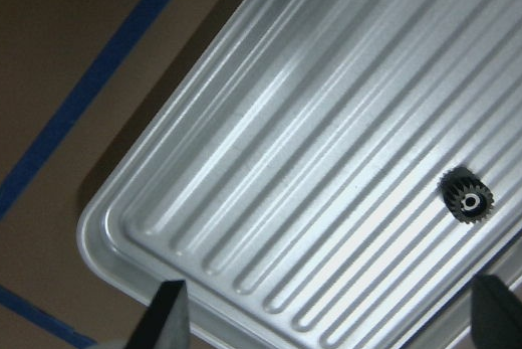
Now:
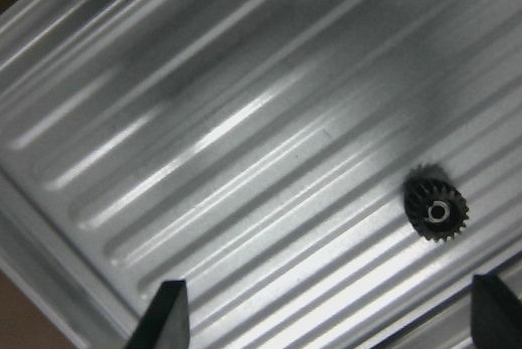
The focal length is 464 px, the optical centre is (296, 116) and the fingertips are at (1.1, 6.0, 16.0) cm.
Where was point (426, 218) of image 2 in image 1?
[462, 208]
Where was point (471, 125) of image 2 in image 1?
[480, 132]
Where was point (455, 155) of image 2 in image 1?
[474, 156]
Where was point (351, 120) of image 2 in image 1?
[391, 151]
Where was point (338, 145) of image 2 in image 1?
[385, 171]
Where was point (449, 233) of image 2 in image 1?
[482, 216]
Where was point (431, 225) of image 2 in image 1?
[467, 213]
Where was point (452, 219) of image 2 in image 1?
[482, 205]
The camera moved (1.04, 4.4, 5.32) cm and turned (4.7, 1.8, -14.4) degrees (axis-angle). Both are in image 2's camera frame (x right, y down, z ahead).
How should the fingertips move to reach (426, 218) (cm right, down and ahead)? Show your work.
Same point in image 1: (462, 208)
Lens distortion: small
Corrected for the turn = (462, 208) rotated by (-4.7, -1.8, 14.4) degrees = (416, 284)
Parallax in y = 284 − 218 = 66 px
Pixels from centre = 284 − 116 = 168 px
Depth = (focal length × move down − pixels from centre × move ahead) ÷ parallax = (464 × 4.4 − 168 × 5.32) ÷ 66 = (2041.6 − 893.76) ÷ 66 = 1147.84 ÷ 66 = 17.4 cm
Right of the camera = (x − centre x) × depth ÷ focal length = (426 − 296) × 17.4 ÷ 464 = 4.9 cm
Down from the camera = (y − centre y) × depth ÷ focal length = (218 − 116) × 17.4 ÷ 464 = 3.8 cm
From the fingertips = (right, down, depth) − fingertips = (4.9, 3.8, 17.4) − (1.1, 6.0, 16.0) = (3.8, -2.2, 1.4) cm
Between the fingers? no
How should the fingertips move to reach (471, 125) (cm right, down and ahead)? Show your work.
Same point in image 1: (480, 132)
Lens distortion: small
Corrected for the turn = (480, 132) rotated by (-4.7, -1.8, 14.4) degrees = (451, 213)
Parallax in y = 213 − 125 = 88 px
Pixels from centre = 213 − 116 = 97 px
Depth = (focal length × move down − pixels from centre × move ahead) ÷ parallax = (464 × 4.4 − 97 × 5.32) ÷ 88 = (2041.6 − 516.04) ÷ 88 = 1525.56 ÷ 88 = 17.3 cm
Right of the camera = (x − centre x) × depth ÷ focal length = (471 − 296) × 17.3 ÷ 464 = 6.5 cm
Down from the camera = (y − centre y) × depth ÷ focal length = (125 − 116) × 17.3 ÷ 464 = 0.3 cm
From the fingertips = (right, down, depth) − fingertips = (6.5, 0.3, 17.3) − (1.1, 6.0, 16.0) = (5.4, -5.7, 1.3) cm
Between the fingers? no
